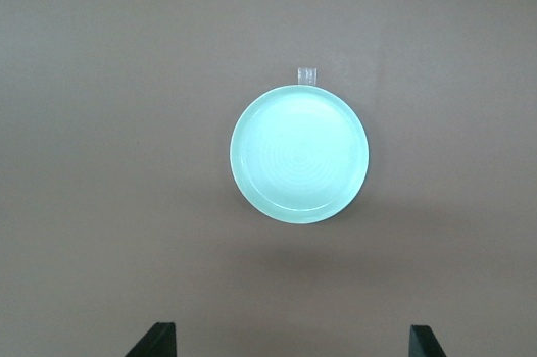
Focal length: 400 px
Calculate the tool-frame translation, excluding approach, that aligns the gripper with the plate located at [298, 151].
The gripper should go 18mm to the left and 73mm up.
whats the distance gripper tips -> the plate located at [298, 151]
Around 390mm, I'd say.
